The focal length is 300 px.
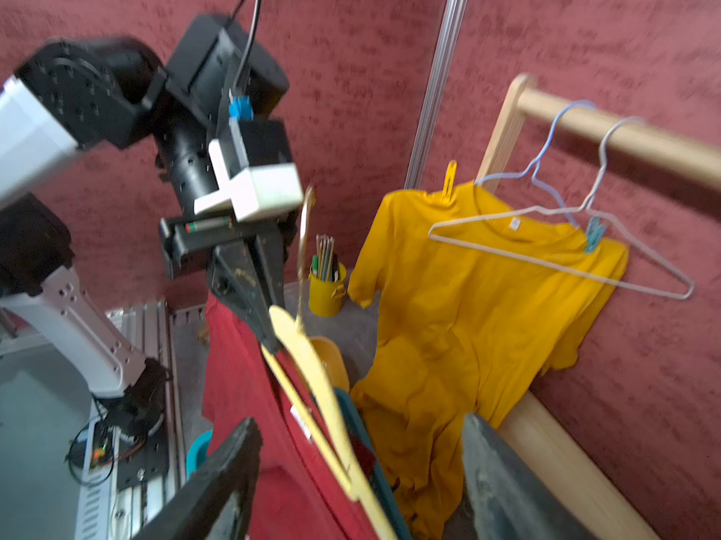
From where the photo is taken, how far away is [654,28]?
0.43m

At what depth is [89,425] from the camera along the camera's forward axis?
21.32 inches

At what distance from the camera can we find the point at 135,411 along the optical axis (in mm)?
483

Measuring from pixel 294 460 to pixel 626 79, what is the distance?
659mm

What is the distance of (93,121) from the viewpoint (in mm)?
227

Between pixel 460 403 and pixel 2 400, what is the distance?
86.0cm

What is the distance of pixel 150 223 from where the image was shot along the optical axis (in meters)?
0.66

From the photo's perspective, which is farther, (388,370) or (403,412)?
(388,370)

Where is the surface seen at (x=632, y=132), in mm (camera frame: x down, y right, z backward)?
(-147, 312, -347)

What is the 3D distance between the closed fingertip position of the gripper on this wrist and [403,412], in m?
0.57

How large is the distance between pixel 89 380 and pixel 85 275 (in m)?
0.35

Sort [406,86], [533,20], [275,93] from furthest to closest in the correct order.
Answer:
[406,86], [533,20], [275,93]

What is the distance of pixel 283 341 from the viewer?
207 millimetres

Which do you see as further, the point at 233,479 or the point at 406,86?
the point at 406,86

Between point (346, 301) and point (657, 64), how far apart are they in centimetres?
74.3

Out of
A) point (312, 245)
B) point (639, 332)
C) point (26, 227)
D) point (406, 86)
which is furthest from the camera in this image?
point (312, 245)

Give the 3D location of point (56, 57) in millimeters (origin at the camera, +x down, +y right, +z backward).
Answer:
(-140, -214, -208)

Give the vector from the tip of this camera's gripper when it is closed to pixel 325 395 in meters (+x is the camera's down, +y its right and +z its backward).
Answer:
(0.018, -0.020, -0.080)

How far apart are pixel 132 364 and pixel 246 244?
40.2cm

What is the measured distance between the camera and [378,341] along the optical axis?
72.7 centimetres

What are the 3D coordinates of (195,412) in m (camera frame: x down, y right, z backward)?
(0.260, -0.323, -0.595)

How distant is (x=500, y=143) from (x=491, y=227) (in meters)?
0.13

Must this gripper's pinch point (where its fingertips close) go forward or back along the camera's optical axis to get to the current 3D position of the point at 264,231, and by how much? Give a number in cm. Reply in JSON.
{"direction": "forward", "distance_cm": 12.7}

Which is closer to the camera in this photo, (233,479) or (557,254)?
(233,479)

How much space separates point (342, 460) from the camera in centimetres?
16.8

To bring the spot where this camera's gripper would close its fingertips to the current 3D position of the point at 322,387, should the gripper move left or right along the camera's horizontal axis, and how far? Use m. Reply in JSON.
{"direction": "left", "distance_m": 0.022}

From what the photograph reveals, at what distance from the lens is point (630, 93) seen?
468mm
